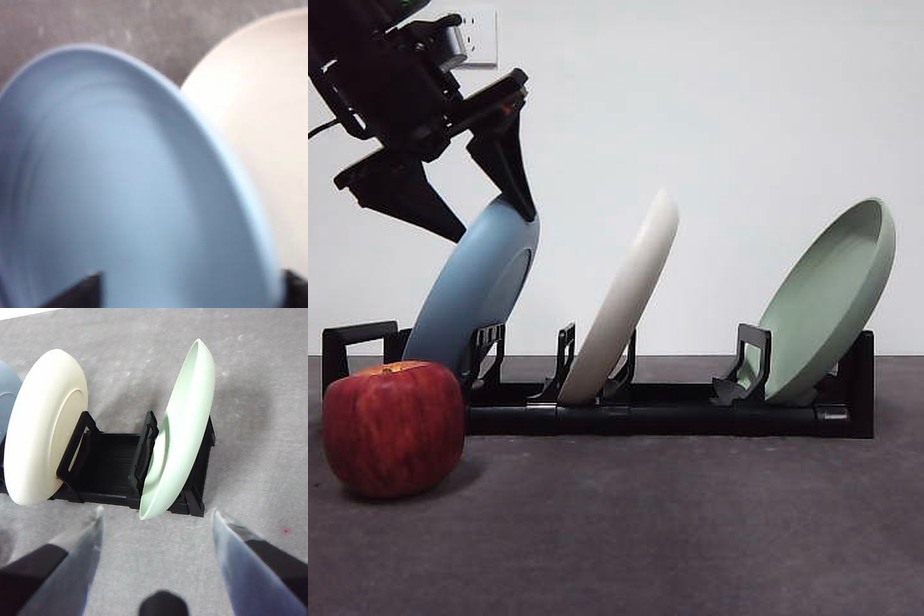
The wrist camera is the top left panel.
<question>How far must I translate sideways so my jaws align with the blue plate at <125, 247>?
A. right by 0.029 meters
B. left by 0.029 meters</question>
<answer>B</answer>
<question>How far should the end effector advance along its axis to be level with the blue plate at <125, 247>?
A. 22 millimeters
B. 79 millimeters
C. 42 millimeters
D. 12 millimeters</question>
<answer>C</answer>
